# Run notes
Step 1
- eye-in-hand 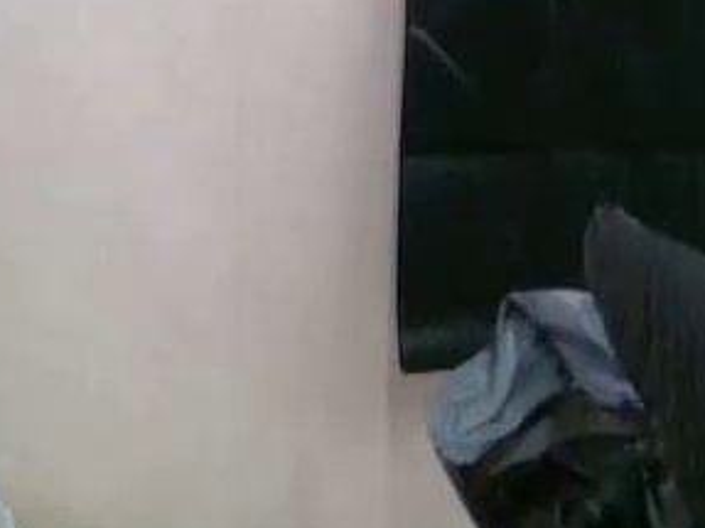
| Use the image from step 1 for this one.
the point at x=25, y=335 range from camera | 57.6 cm |
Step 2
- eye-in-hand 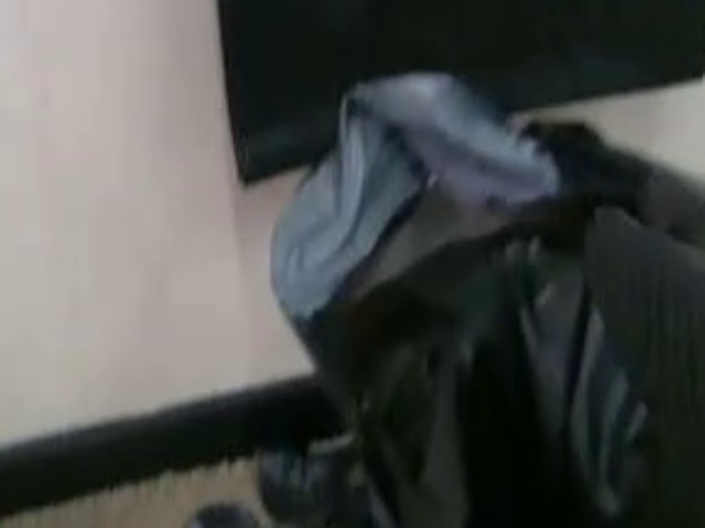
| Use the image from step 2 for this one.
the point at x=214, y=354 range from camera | 57.4 cm |
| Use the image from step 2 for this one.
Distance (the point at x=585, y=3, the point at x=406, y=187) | 20.8 cm |
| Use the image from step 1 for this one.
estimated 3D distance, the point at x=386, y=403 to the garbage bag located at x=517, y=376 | 20.7 cm |
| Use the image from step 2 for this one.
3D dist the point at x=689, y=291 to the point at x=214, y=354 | 48.8 cm |
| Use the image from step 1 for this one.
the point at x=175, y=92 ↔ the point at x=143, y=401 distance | 18.5 cm |
